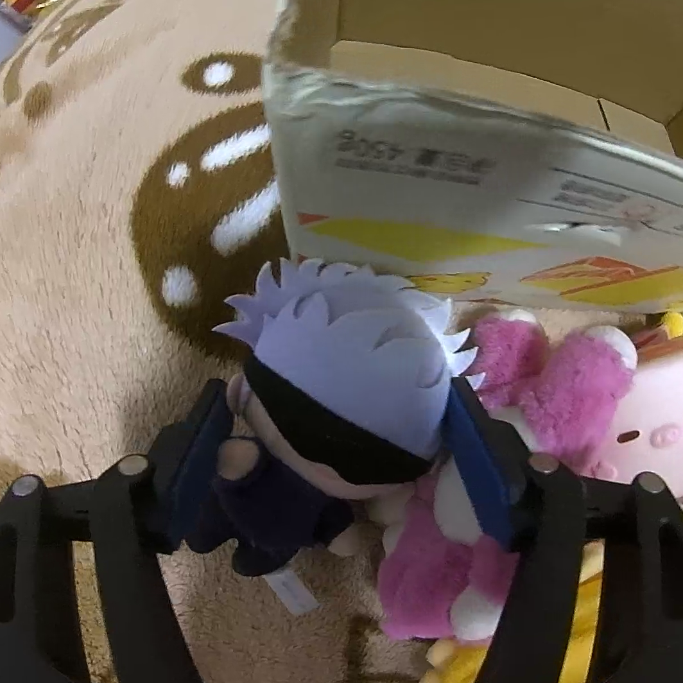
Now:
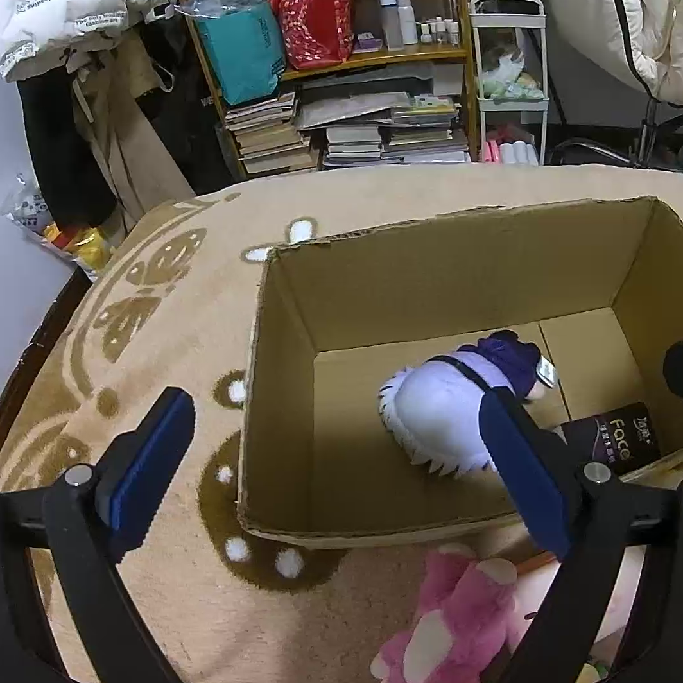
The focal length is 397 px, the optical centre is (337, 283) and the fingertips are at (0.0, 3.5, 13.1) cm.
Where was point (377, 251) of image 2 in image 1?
out of view
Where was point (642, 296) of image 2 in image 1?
out of view
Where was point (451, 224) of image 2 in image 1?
out of view
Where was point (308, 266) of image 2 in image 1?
out of view
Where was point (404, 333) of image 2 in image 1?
[457, 43]
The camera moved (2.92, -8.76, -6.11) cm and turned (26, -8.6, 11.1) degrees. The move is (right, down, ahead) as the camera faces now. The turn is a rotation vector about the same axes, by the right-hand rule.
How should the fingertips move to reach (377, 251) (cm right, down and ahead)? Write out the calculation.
Same point in image 1: out of view, so can't triangulate
Depth by eye ≈ 21.3 cm
Right of the camera = (x - centre x) * depth / focal length = (377 - 337) * 21.3 / 397 = 2.1 cm
Down from the camera = (y - centre y) * depth / focal length = (251 - 283) * 21.3 / 397 = -1.7 cm
Offset = (right, down, depth) - fingertips = (2.1, -1.7, 21.3) - (0.0, 3.5, 13.1) = (2.1, -5.2, 8.2) cm
Between the fingers? no
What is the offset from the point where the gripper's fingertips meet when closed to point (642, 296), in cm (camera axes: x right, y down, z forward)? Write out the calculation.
Same point in image 1: out of view, so can't triangulate
Depth by eye ≈ 21.5 cm
Right of the camera ≈ 21.2 cm
Down from the camera ≈ 0.9 cm
Offset = (right, down, depth) - fingertips = (21.2, 0.9, 21.5) - (0.0, 3.5, 13.1) = (21.2, -2.6, 8.4) cm
Between the fingers? no
